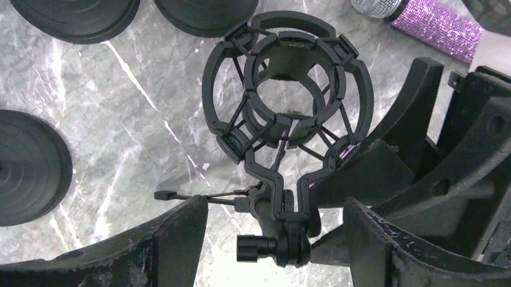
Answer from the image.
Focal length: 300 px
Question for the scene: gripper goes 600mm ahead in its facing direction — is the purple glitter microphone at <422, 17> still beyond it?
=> nope
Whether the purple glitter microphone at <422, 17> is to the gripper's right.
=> yep
